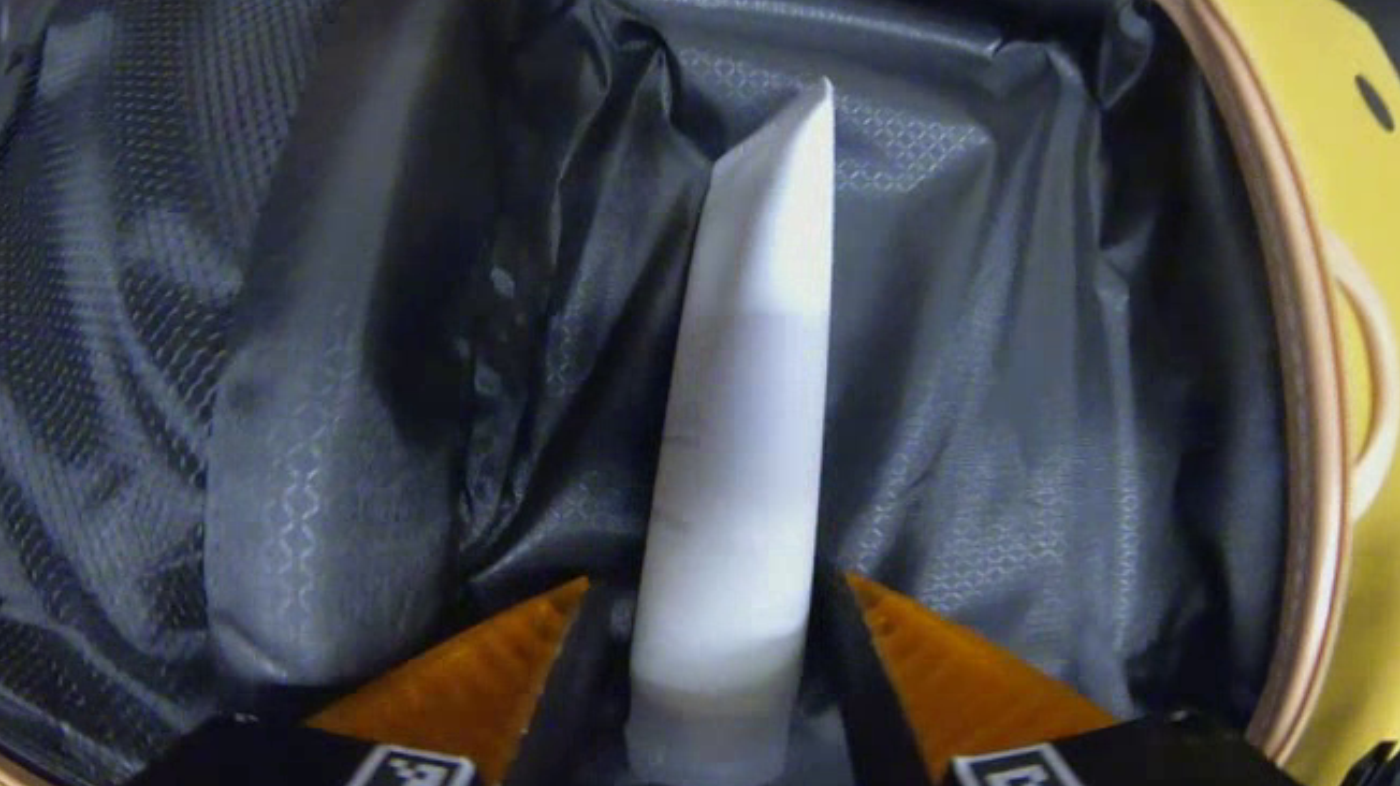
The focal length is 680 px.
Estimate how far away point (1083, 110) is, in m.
0.204
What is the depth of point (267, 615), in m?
0.074
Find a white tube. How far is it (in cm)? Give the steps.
Position in the image: (746, 447)
Edges: (664, 426), (824, 445)
Apparent span = sqrt((824 - 664)^2 + (445 - 426)^2) = 161 px
Actual span: about 3.2 cm
Distance = focal length * actual span / apparent span = 680 * 3.2 / 161 = 13.5 cm
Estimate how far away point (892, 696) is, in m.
0.088
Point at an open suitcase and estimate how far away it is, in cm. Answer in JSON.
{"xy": [864, 235], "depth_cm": 18.1}
